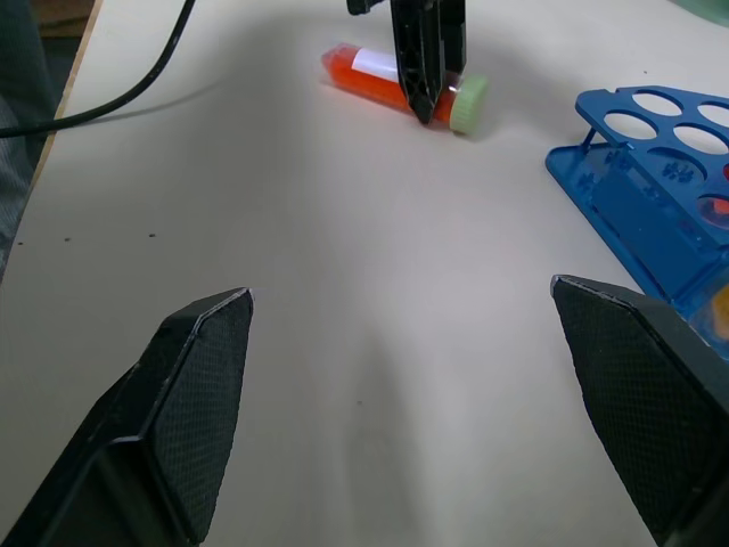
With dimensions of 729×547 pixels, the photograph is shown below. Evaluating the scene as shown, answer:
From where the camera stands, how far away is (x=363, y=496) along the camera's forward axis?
0.462ft

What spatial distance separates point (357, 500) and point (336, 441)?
1.9cm

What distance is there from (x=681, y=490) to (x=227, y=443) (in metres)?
0.07

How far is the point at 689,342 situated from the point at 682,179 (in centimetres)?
18.1

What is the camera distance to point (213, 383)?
0.245 feet

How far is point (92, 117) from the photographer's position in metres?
0.25

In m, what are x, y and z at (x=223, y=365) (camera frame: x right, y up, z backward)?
(-0.024, -0.017, -0.081)

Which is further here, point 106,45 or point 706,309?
point 106,45

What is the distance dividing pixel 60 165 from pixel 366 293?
174 millimetres

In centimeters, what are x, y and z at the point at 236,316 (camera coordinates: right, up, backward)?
(-2.4, -0.9, -9.0)

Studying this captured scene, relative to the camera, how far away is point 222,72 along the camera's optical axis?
11.50 inches

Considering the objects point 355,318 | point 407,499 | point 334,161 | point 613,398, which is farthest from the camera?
point 334,161

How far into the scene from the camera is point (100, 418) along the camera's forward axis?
58 mm

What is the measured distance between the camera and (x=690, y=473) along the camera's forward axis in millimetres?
60

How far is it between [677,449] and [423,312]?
12.8 centimetres

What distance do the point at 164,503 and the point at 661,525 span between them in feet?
0.23

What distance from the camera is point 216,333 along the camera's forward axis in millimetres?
79

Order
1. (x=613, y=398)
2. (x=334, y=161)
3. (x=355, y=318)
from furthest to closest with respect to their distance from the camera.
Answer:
(x=334, y=161) > (x=355, y=318) > (x=613, y=398)

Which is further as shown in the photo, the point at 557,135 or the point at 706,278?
the point at 557,135

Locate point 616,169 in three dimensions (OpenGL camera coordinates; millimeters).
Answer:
(127, 51, -222)

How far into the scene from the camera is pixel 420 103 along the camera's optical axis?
0.26 m

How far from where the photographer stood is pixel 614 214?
0.743ft

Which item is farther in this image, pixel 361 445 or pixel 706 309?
pixel 706 309
